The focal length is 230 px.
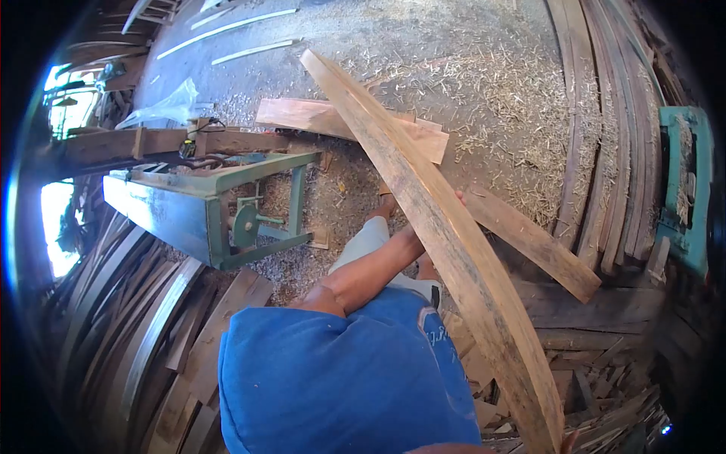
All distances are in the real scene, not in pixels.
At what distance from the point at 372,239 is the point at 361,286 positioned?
1.033 feet

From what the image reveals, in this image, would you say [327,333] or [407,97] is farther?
[407,97]

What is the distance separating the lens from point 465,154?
1.046 m

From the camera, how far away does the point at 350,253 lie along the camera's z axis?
650mm

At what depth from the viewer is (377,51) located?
3.159ft

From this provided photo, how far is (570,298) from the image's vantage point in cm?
108.2

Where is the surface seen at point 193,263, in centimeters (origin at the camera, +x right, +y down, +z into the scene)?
(-134.3, 22.5, 137.8)

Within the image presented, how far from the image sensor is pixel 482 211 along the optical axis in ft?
3.303

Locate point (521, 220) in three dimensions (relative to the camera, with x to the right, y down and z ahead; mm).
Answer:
(730, -63, 947)

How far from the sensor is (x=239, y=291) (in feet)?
4.537

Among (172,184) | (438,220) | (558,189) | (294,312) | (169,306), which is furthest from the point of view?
(169,306)

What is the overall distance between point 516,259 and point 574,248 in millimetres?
395

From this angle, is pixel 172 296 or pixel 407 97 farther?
pixel 172 296

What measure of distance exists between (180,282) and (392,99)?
181.5cm

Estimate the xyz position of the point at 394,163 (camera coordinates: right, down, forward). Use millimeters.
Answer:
(40, -115, 371)

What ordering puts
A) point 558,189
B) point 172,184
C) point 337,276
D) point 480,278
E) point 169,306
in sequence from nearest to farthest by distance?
1. point 480,278
2. point 337,276
3. point 172,184
4. point 558,189
5. point 169,306

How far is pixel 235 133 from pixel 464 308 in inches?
39.76

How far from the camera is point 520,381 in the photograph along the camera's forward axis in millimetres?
227

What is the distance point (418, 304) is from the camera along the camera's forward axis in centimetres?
38.5

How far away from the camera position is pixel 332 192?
1.254m

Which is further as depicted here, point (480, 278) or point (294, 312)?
point (480, 278)

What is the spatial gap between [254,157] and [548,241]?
60.71 inches

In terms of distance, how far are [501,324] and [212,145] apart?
1016mm
